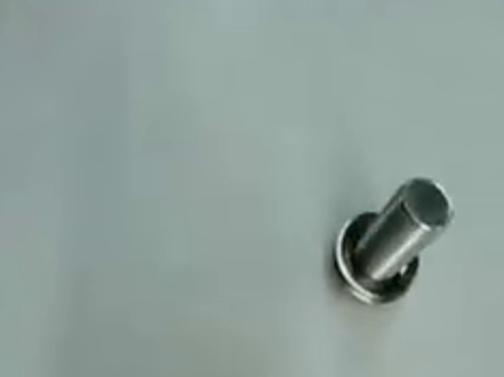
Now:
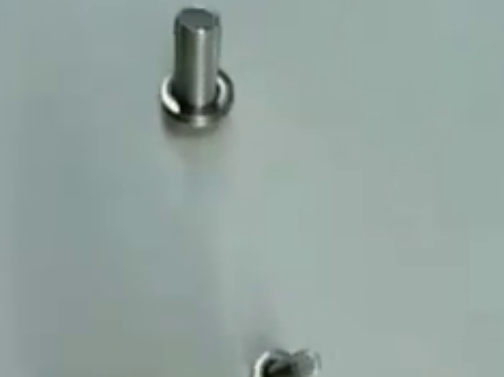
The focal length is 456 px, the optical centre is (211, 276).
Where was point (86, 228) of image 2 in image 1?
out of view
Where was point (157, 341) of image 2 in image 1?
out of view
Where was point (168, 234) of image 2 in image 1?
out of view
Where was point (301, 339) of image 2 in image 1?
out of view
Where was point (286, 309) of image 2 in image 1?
out of view
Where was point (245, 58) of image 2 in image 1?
hidden
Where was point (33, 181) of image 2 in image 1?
[151, 309]
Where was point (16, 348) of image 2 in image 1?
out of view
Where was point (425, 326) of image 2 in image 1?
out of view
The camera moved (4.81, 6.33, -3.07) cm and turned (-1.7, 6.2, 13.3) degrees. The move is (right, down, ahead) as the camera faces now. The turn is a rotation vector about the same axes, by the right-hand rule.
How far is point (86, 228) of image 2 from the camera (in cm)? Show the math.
Same point in image 1: out of view, so can't triangulate
Depth ≈ 20.6 cm
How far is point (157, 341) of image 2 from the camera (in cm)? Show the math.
Same point in image 1: out of view, so can't triangulate
Depth ≈ 19.3 cm
